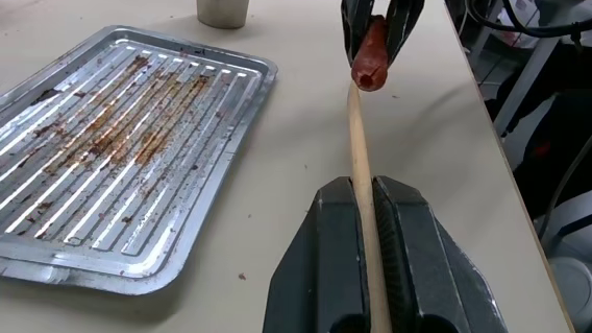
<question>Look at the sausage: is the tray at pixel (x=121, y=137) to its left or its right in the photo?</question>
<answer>Left</answer>
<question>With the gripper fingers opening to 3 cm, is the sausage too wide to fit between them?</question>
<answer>No</answer>
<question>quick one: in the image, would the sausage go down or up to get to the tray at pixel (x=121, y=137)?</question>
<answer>Down</answer>
